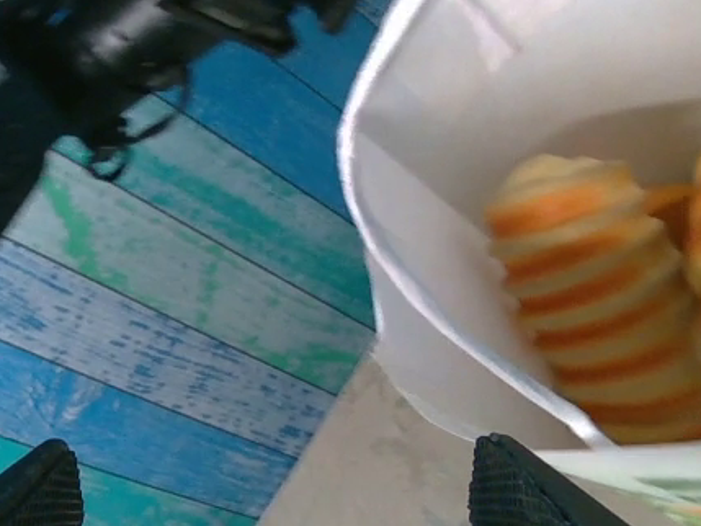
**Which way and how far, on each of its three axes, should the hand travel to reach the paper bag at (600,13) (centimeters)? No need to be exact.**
right by 13 centimeters / up by 4 centimeters / forward by 21 centimeters

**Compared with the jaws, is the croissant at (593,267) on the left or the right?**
right

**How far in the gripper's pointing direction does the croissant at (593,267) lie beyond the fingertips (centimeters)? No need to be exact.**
14 centimeters

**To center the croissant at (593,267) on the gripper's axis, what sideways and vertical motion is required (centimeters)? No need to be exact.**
right by 12 centimeters / down by 4 centimeters

